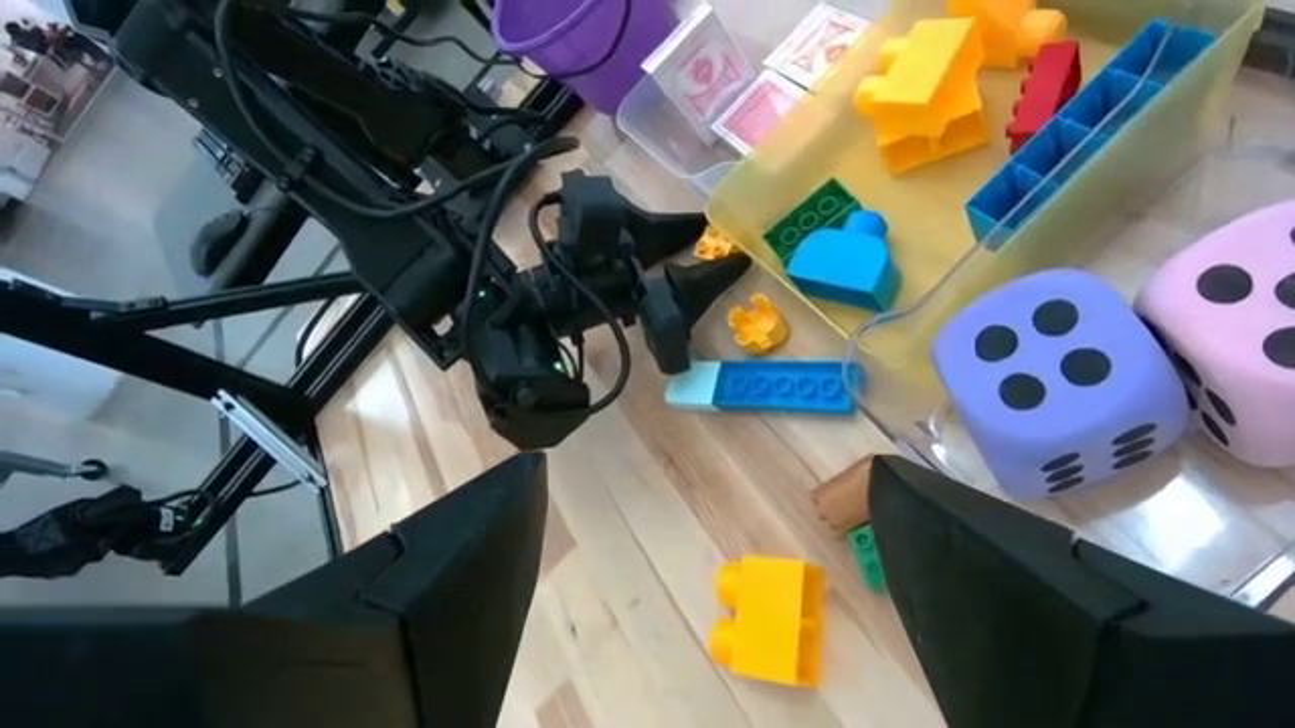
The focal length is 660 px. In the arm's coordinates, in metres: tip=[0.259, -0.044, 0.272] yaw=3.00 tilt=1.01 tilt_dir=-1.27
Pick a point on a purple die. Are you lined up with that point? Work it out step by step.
Purple die: at (1063, 385)
Going straight down, the gripper lands at: (998, 646)
Gap right in the image ≈ 0.058 m
Gap up in the image ≈ 0.088 m
Image right, in the arm's axes = (cos(yaw), sin(yaw)) = (cos(3.00), sin(3.00)) = (-0.990, 0.141)
Image up, in the arm's axes = (-sin(yaw), cos(yaw)) = (-0.141, -0.990)
Move = gap right · image right + gap up · image up = 0.058 · (-0.990, 0.141) + 0.088 · (-0.141, -0.990) = (-0.070, -0.079) m
Goal = tip + move = (0.259, -0.044) + (-0.070, -0.079) = (0.189, -0.123) m
Length of the move = √((-0.070)² + (-0.079)²) = 0.106 m
Lined up (within 0.02 m)? 0.106 ≥ 0.02, so no
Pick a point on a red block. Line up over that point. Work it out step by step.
Red block: at (1049, 83)
Going straight down, the gripper lands at: (998, 646)
Gap right in the image ≈ 0.102 m
Gap up in the image ≈ 0.289 m
Image right, in the arm's axes = (cos(yaw), sin(yaw)) = (cos(3.00), sin(3.00)) = (-0.990, 0.141)
Image up, in the arm's axes = (-sin(yaw), cos(yaw)) = (-0.141, -0.990)
Move = gap right · image right + gap up · image up = 0.102 · (-0.990, 0.141) + 0.289 · (-0.141, -0.990) = (-0.142, -0.272) m
Goal = tip + move = (0.259, -0.044) + (-0.142, -0.272) = (0.117, -0.316) m
Length of the move = √((-0.142)² + (-0.272)²) = 0.307 m
Lined up to begin with (within 0.02 m)? 0.307 ≥ 0.02, so no
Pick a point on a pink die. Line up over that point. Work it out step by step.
Pink die: at (1217, 302)
Going straight down, the gripper lands at: (998, 646)
Gap right in the image ≈ 0.115 m
Gap up in the image ≈ 0.107 m
Image right, in the arm's axes = (cos(yaw), sin(yaw)) = (cos(3.00), sin(3.00)) = (-0.990, 0.141)
Image up, in the arm's axes = (-sin(yaw), cos(yaw)) = (-0.141, -0.990)
Move = gap right · image right + gap up · image up = 0.115 · (-0.990, 0.141) + 0.107 · (-0.141, -0.990) = (-0.129, -0.090) m
Goal = tip + move = (0.259, -0.044) + (-0.129, -0.090) = (0.130, -0.134) m
Length of the move = √((-0.129)² + (-0.090)²) = 0.157 m
Lined up to begin with (within 0.02 m)? 0.157 ≥ 0.02, so no
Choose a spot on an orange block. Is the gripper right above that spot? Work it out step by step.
Orange block: at (765, 644)
Going straight down, the gripper lands at: (998, 646)
Gap right in the image ≈ -0.109 m
Gap up in the image ≈ 0.005 m
Image right, in the arm's axes = (cos(yaw), sin(yaw)) = (cos(3.00), sin(3.00)) = (-0.990, 0.141)
Image up, in the arm's axes = (-sin(yaw), cos(yaw)) = (-0.141, -0.990)
Move = gap right · image right + gap up · image up = -0.109 · (-0.990, 0.141) + 0.005 · (-0.141, -0.990) = (0.107, -0.020) m
Goal = tip + move = (0.259, -0.044) + (0.107, -0.020) = (0.366, -0.064) m
Length of the move = √(0.107² + (-0.020)²) = 0.109 m
Lined up (within 0.02 m)? 0.109 ≥ 0.02, so no
